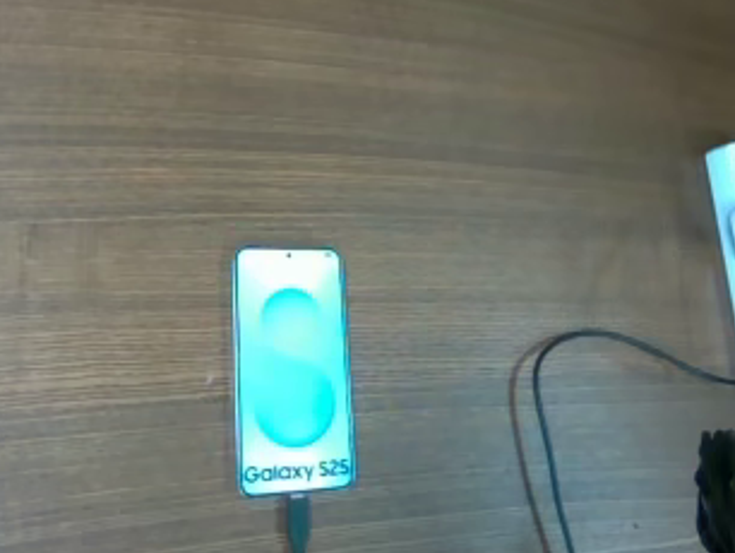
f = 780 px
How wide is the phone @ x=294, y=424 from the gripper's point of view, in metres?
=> 0.070 m
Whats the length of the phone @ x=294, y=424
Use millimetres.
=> 142 mm
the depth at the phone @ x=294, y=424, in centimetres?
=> 46.2 cm
